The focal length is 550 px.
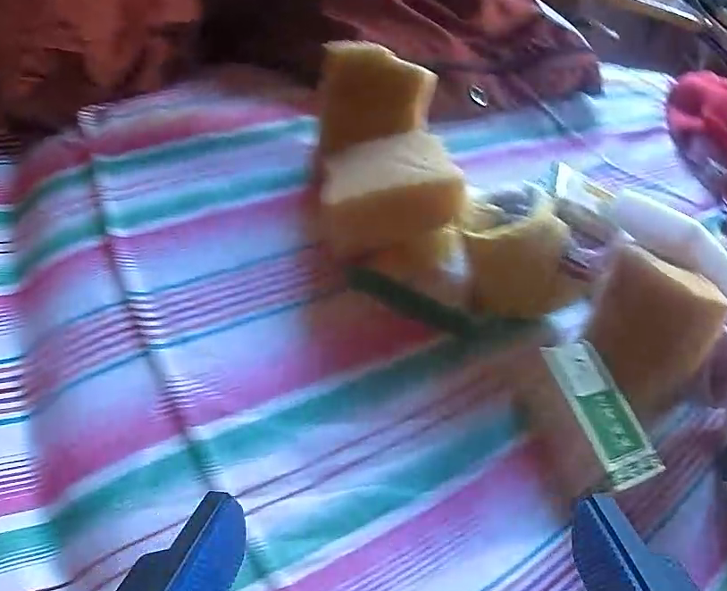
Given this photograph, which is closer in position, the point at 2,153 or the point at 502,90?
the point at 2,153

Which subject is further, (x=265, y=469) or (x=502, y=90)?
(x=502, y=90)

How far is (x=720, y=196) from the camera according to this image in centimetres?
43.0

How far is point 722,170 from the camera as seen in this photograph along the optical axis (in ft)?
1.41

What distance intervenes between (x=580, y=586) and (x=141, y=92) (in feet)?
1.23

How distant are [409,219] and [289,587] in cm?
16.0

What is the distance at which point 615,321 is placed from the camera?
0.23 meters

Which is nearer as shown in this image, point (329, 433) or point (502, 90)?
point (329, 433)

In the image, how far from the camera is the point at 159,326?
0.744 feet

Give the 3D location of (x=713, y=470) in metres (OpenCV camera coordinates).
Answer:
(0.183, 0.089, 0.235)

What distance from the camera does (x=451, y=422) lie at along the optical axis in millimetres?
227

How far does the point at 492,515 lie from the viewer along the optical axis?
0.665ft

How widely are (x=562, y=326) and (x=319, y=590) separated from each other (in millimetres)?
183

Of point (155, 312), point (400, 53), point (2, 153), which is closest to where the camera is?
point (155, 312)

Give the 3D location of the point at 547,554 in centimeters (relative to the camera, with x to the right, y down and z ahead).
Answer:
(7.3, 10.4, 19.5)

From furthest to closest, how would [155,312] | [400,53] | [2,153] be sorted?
1. [400,53]
2. [2,153]
3. [155,312]

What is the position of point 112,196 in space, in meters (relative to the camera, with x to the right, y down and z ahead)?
(-0.134, -0.054, 0.268)

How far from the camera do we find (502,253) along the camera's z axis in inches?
9.42

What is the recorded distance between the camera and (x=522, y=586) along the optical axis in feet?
0.61

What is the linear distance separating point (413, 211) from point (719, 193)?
1.207 feet

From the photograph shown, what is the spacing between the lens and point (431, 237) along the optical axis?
0.25m

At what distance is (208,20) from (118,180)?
0.461 ft

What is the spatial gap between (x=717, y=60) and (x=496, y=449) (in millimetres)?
1719
